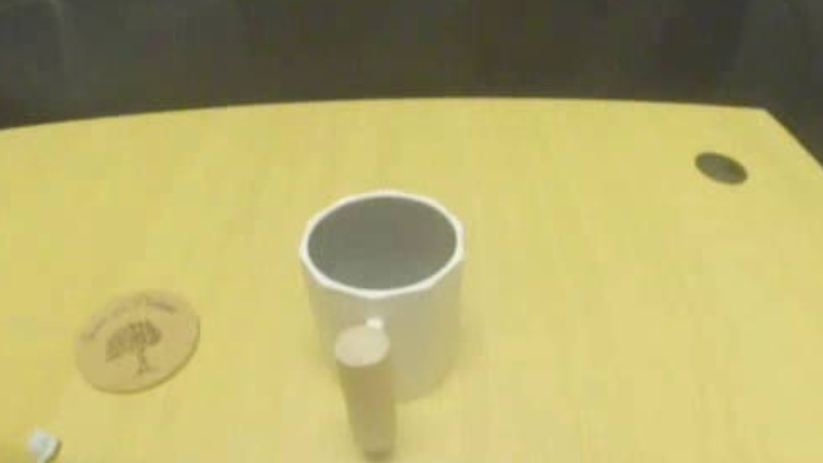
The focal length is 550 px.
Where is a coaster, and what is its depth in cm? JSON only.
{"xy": [133, 341], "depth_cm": 32.5}
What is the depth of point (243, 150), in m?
0.52
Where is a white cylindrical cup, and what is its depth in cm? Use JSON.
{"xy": [382, 234], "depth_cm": 28.9}
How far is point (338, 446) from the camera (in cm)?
26.2
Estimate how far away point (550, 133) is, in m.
0.49
